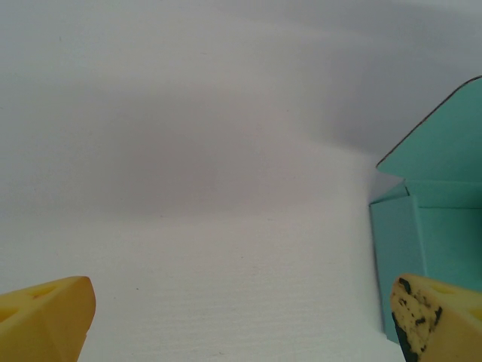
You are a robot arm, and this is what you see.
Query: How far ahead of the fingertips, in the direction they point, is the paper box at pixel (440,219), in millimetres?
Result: 148
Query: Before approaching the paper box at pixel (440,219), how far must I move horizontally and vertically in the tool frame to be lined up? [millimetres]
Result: right by 172, down by 70
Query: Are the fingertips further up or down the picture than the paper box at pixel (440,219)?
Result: down
